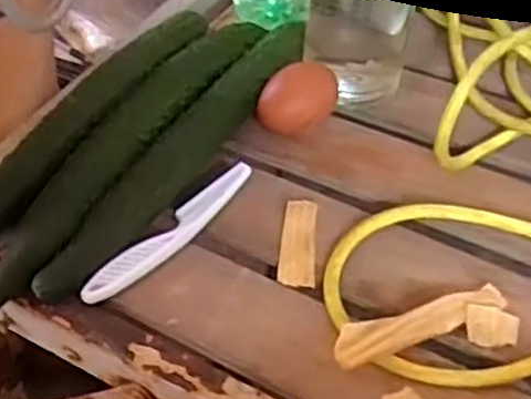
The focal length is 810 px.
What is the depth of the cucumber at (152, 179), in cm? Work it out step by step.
Endpoints: (304, 30), (36, 298)
Actual size ≈ 24.0 cm
Apparent size = √((304 - 36)² + (298 - 30)²) = 379 px
Depth = focal length × actual size / apparent size = 810 × 24.0 / 379 = 51.3 cm
